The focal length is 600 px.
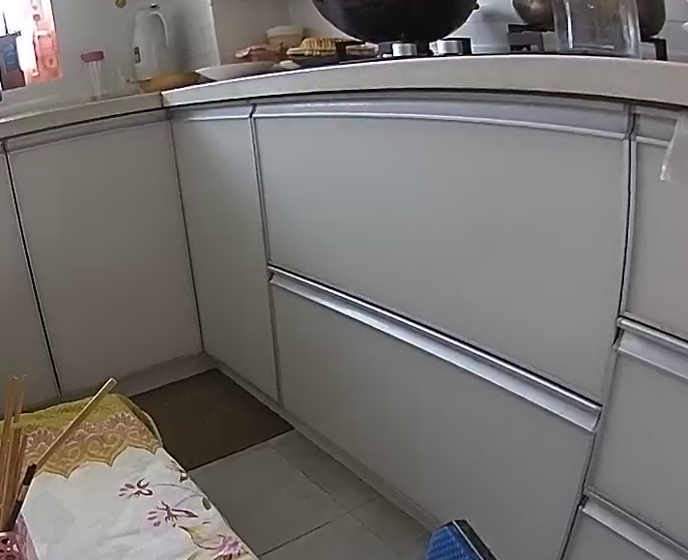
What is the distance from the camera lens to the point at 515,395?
748mm

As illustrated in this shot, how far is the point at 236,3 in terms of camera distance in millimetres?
1659

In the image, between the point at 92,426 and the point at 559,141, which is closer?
the point at 559,141

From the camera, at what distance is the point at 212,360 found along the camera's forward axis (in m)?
1.613

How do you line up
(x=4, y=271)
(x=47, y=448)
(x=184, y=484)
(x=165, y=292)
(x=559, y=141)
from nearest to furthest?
(x=559, y=141) < (x=184, y=484) < (x=47, y=448) < (x=4, y=271) < (x=165, y=292)

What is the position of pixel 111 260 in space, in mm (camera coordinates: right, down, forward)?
(-555, -55, 1362)

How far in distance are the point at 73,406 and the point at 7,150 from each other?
66.4 centimetres

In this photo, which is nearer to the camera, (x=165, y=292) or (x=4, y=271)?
(x=4, y=271)

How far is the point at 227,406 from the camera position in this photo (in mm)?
1466

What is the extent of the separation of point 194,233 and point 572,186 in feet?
3.353

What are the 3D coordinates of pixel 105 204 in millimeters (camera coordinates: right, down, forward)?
(-551, -189, 1322)

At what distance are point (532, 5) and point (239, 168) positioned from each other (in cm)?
66.0

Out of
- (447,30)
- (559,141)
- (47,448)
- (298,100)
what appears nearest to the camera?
(559,141)

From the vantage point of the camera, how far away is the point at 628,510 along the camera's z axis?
2.031ft

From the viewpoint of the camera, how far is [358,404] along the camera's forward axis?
41.36 inches

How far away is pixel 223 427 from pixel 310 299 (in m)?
0.479

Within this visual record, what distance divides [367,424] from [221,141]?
0.638m

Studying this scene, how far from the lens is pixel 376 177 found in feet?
2.864

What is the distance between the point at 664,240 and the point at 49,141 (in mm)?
1208

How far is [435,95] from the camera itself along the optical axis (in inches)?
28.98

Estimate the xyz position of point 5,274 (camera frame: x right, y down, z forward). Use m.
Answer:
(-0.759, -0.031, 1.197)

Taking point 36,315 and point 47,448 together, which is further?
point 36,315

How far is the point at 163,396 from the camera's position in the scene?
1.514 m
